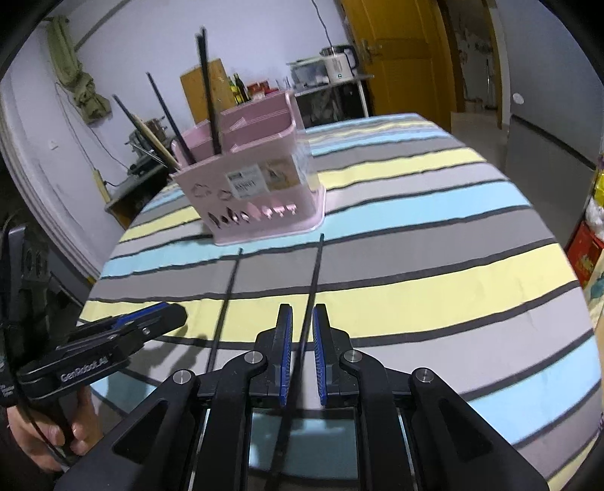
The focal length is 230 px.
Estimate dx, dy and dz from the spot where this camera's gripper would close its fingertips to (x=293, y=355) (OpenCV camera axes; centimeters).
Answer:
(-0.7, 3.9, 3.2)

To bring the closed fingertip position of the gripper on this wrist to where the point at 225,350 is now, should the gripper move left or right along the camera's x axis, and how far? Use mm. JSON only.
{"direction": "left", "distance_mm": 65}

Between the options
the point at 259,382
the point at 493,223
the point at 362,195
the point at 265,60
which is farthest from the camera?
the point at 265,60

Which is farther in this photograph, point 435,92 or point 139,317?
point 435,92

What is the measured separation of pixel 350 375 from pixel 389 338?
8.8cm

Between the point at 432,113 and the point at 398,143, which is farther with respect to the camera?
the point at 432,113

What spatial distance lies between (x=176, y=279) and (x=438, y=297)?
28.5 cm

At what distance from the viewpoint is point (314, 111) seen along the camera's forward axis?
1416mm

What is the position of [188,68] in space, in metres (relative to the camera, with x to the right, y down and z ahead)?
(-0.774, -1.271, 1.077)

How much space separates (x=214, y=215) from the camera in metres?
0.256

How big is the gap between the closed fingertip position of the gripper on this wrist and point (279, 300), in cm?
7.3

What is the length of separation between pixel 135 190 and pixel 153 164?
285 millimetres

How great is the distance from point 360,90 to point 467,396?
1.508 metres

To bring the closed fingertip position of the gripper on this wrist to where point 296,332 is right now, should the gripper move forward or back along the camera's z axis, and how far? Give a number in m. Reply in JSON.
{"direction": "forward", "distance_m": 0.045}

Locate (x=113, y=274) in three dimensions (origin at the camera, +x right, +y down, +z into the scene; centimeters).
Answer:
(-36.4, 4.1, 34.1)

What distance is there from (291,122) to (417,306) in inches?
7.53

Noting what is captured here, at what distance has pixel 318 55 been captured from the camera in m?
1.240

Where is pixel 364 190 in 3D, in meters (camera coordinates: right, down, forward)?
(0.077, -0.075, 0.266)

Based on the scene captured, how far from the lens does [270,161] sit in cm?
19.8

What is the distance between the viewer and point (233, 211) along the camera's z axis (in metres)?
0.249

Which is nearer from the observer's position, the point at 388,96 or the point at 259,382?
the point at 259,382

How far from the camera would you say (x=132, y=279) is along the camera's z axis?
30.4 centimetres

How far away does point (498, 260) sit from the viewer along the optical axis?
0.146 m

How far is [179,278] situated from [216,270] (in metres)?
0.060

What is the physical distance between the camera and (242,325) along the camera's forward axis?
0.193 metres

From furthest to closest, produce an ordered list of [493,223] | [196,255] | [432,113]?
[432,113], [196,255], [493,223]

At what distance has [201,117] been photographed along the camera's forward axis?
1303 millimetres
